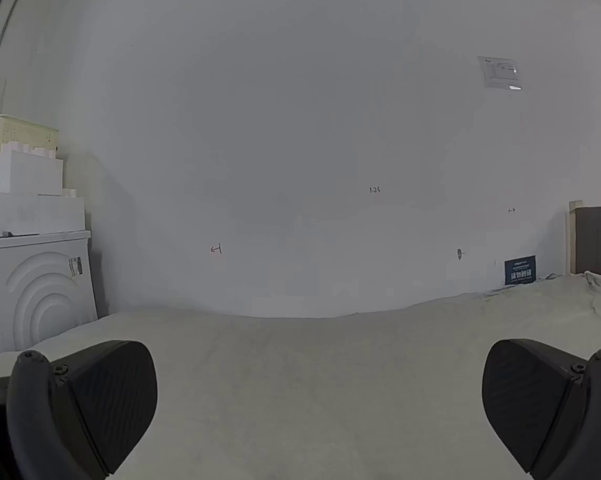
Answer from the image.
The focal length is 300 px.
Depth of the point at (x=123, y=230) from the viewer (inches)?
Approximately 48.5 inches.
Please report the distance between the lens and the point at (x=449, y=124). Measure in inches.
Approximately 41.6 inches.
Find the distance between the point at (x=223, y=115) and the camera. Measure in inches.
The point at (x=223, y=115) sits about 44.8 inches away.
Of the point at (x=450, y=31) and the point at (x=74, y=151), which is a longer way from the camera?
Looks like the point at (x=74, y=151).
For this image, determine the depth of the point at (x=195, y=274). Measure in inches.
Roughly 47.6 inches.
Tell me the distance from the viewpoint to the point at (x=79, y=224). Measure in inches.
Close to 44.0 inches.
